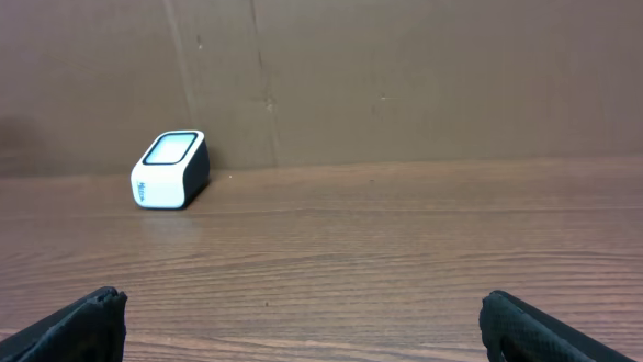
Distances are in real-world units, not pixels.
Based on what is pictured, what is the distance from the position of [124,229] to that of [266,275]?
0.251 m

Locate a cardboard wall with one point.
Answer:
[404, 70]

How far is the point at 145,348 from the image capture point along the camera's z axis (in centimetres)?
31.2

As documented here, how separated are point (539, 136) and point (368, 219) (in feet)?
1.124

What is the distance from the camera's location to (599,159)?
0.576 m

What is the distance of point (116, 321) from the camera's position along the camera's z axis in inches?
3.37

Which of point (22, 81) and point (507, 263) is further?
point (22, 81)

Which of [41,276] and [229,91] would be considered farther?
[229,91]

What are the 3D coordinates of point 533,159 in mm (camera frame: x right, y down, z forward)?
(352, -36, 596)

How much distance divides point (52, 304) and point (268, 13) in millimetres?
478

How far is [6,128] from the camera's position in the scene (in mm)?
688

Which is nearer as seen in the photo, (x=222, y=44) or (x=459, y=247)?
(x=459, y=247)

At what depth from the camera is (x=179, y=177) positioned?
51.7cm

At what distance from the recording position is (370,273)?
0.378m

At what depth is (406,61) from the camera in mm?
561

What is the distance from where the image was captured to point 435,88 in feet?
1.880

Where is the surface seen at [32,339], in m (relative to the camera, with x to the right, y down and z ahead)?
(-0.054, 0.029, 0.064)

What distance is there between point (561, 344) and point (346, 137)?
0.563 meters
